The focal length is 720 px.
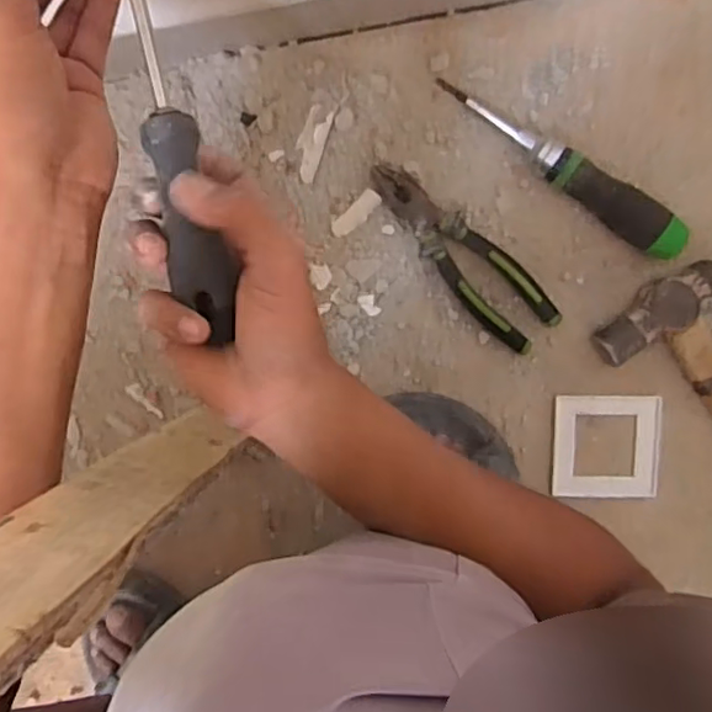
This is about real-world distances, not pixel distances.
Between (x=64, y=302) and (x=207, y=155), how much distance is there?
10.3 cm

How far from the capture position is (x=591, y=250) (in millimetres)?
594

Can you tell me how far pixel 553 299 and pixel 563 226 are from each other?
6.0 centimetres

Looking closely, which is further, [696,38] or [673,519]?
[673,519]

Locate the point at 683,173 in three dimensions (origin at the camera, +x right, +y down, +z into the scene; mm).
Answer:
(260, -145, 580)

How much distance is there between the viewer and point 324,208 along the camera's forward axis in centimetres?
59.4

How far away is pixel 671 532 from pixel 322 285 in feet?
1.191

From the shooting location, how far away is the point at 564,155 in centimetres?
55.7

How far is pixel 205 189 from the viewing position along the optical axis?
0.303 m

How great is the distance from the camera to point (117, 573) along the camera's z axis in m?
0.275

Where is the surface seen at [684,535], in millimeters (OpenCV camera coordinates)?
(278, 152, 616)

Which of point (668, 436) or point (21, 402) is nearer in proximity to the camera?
point (21, 402)

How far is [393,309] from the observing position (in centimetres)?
60.6

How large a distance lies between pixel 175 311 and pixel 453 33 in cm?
37.2

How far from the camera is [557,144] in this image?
21.85 inches

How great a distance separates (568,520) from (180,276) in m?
0.251

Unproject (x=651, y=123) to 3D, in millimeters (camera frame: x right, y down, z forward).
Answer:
(232, -183, 574)

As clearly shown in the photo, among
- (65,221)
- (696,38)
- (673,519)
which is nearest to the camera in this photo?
(65,221)

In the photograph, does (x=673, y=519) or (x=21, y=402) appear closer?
(x=21, y=402)

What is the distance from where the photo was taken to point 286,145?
22.98 inches

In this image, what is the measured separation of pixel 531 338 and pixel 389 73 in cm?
24.2

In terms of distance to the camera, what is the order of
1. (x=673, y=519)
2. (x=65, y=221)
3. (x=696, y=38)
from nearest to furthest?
1. (x=65, y=221)
2. (x=696, y=38)
3. (x=673, y=519)

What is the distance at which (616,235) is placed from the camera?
23.10 inches
